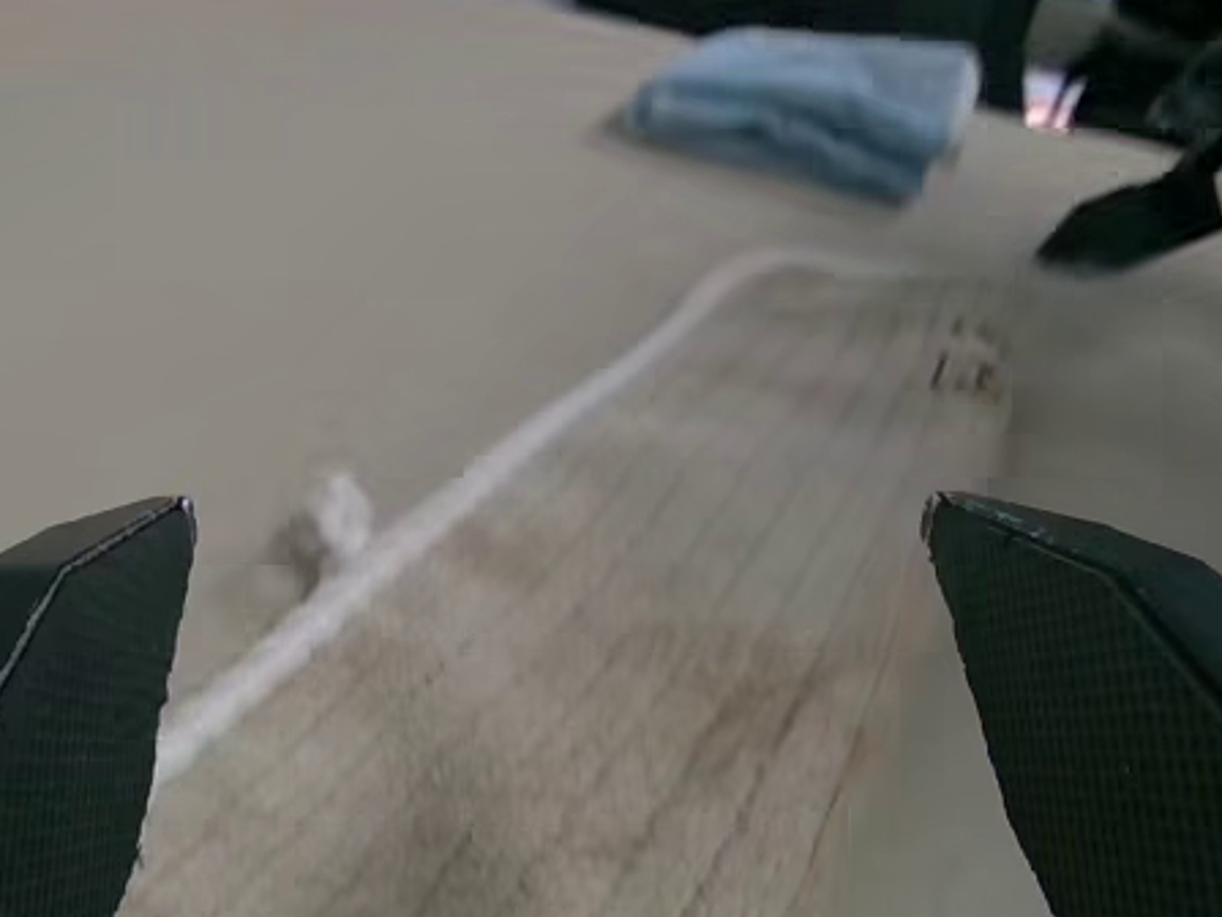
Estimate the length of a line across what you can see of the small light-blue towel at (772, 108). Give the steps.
True span ≈ 15.4 cm
Opposite edges: (635, 95), (964, 127)
Span in pixels = √((964 - 635)² + (127 - 95)²) = 331 px
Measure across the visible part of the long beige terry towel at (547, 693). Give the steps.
True span ≈ 10.7 cm
Opposite edges: (318, 601), (841, 812)
Span in pixels = √((841 - 318)² + (812 - 601)²) = 564 px
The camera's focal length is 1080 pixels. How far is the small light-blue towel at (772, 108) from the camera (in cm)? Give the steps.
Distance = focal length × true span / span in pixels = 1080 × 15.4 / 331 = 50.2 cm
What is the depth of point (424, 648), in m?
0.214
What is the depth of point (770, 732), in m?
0.196
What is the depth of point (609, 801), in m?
0.181
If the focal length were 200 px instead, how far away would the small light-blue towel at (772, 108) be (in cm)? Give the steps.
Distance = focal length × true span / span in pixels = 200 × 15.4 / 331 = 9.3 cm
